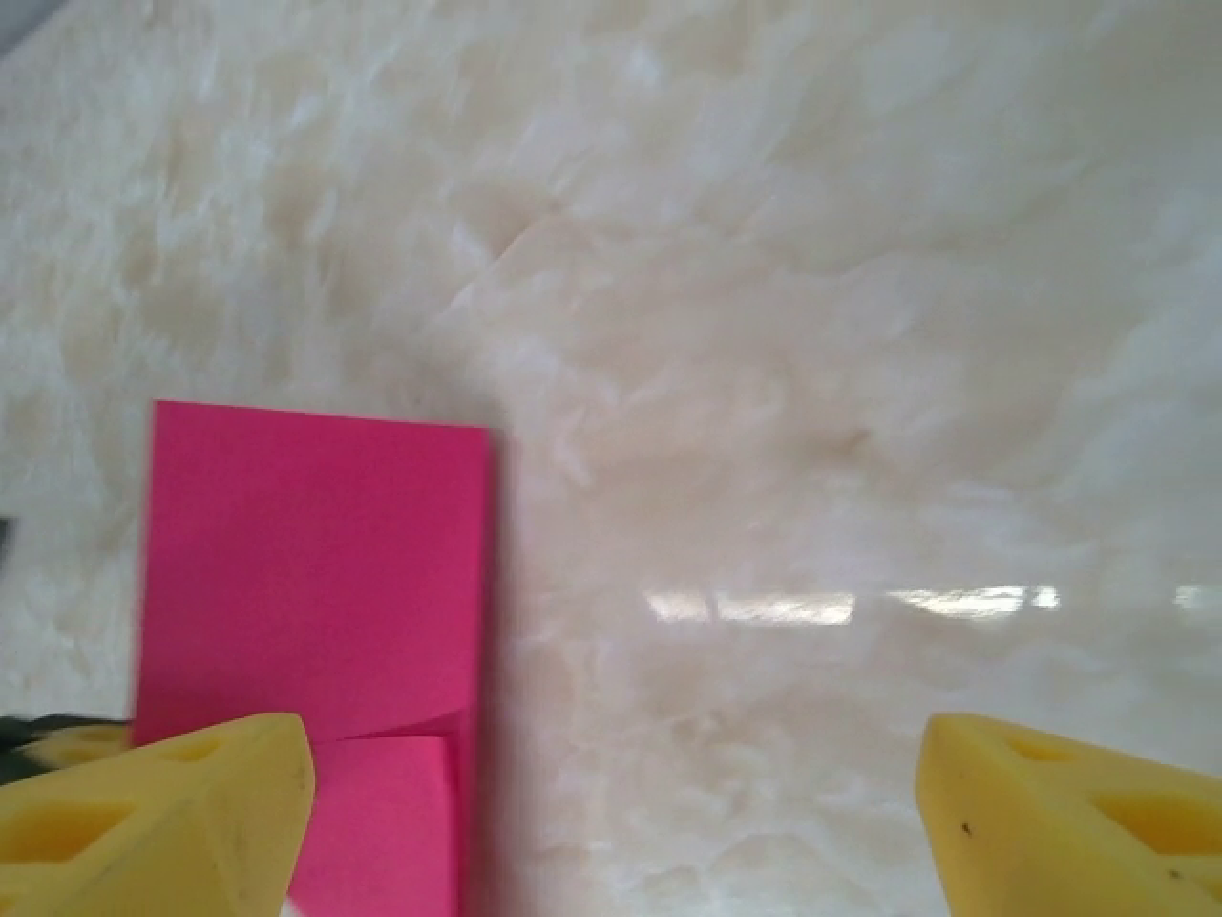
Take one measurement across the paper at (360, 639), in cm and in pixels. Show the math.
Real span ≈ 8.9 cm
Edges: (143, 624), (479, 648)
Apparent span = sqrt((479 - 143)^2 + (648 - 624)^2) = 337 px
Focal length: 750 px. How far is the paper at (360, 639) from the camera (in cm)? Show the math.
Distance = focal length * real span / apparent span = 750 * 8.9 / 337 = 19.8 cm
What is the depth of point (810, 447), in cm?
20.0
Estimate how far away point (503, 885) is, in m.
0.237
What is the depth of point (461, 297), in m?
0.270
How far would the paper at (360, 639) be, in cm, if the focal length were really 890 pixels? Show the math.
Distance = focal length * real span / apparent span = 890 * 8.9 / 337 = 23.5 cm
